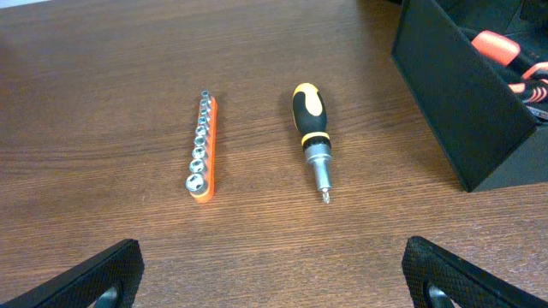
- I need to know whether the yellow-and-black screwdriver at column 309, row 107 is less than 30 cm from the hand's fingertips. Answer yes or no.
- Yes.
